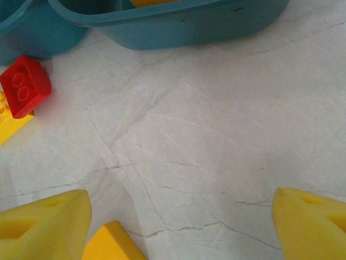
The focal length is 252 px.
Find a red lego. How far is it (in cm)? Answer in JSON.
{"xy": [25, 85], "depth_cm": 21.4}
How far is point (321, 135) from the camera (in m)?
0.15
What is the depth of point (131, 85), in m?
0.20
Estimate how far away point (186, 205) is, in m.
0.17
